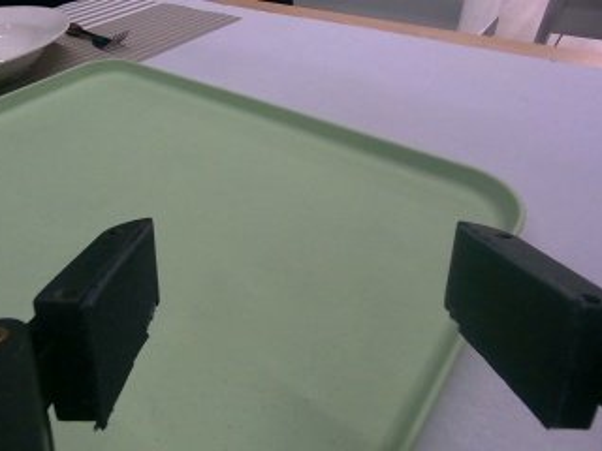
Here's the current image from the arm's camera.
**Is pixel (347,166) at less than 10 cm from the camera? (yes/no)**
No.

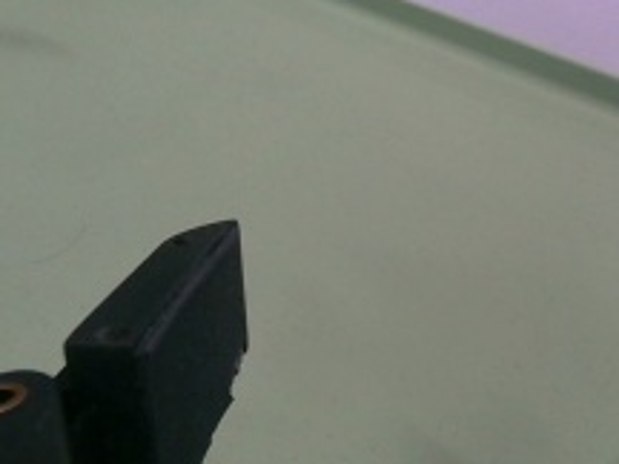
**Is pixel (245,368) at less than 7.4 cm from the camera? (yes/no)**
No.

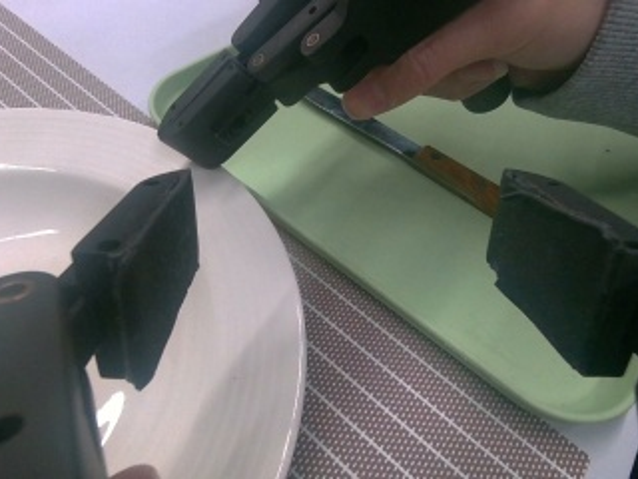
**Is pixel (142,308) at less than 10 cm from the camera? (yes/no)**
Yes.

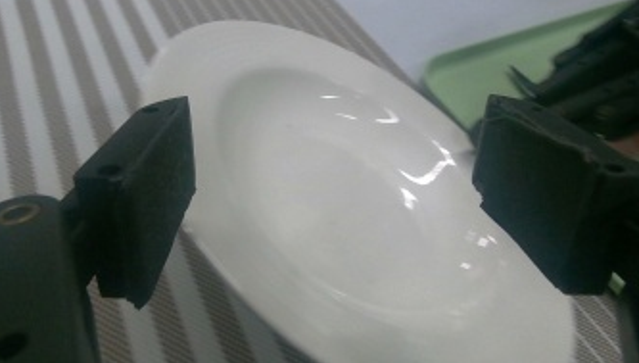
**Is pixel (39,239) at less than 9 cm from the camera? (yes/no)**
Yes.

